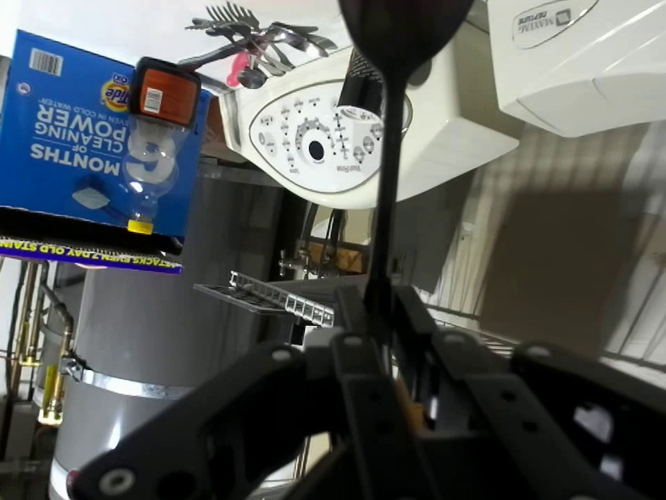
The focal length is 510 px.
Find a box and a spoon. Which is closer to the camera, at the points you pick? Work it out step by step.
Box: pixel (60, 195), depth ≈ 75.2 cm
Spoon: pixel (402, 30), depth ≈ 15.7 cm
Comparison: 15.7 < 75.2
Closer to the camera: spoon
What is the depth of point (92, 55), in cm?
75.9
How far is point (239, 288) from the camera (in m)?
0.860
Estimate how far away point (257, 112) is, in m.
0.749
